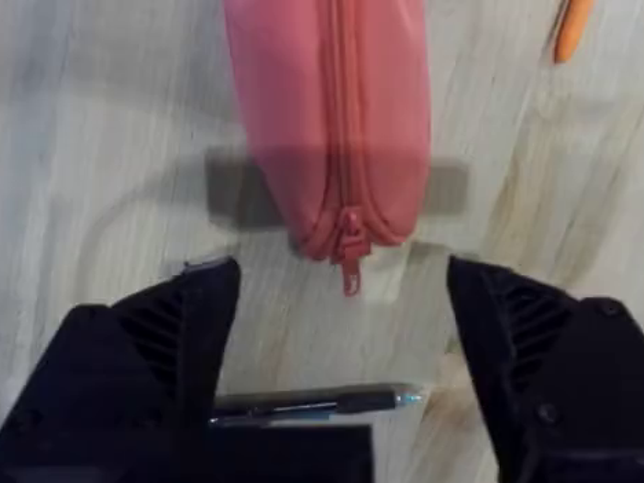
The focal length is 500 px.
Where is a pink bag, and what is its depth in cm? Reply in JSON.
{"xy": [326, 54], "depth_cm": 17.1}
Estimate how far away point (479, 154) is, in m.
0.271
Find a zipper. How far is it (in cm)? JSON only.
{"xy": [344, 130], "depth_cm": 18.0}
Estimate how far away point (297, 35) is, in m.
0.170
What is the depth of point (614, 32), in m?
0.263
